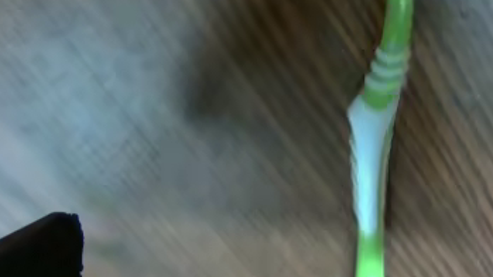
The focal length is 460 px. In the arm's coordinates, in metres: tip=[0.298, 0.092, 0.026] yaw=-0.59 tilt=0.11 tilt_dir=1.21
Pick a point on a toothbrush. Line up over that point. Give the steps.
Toothbrush: pixel (373, 106)
Going straight down, the gripper lands at: (297, 162)
Error right in the image: about 0.018 m
Error up in the image: about 0.022 m
Image right, in the arm's axes = (cos(yaw), sin(yaw)) = (cos(-0.59), sin(-0.59)) = (0.831, -0.556)
Image up, in the arm's axes = (-sin(yaw), cos(yaw)) = (0.556, 0.831)
Move = error right * image right + error up * image up = 0.018 * (0.831, -0.556) + 0.022 * (0.556, 0.831) = (0.027, 0.008) m
New position = tip + move = (0.298, 0.092) + (0.027, 0.008) = (0.325, 0.100) m
Distance to move = sqrt(0.027^2 + 0.008^2) = 0.028 m
Already lined up (within 0.02 m)? 0.028 >= 0.02, so no
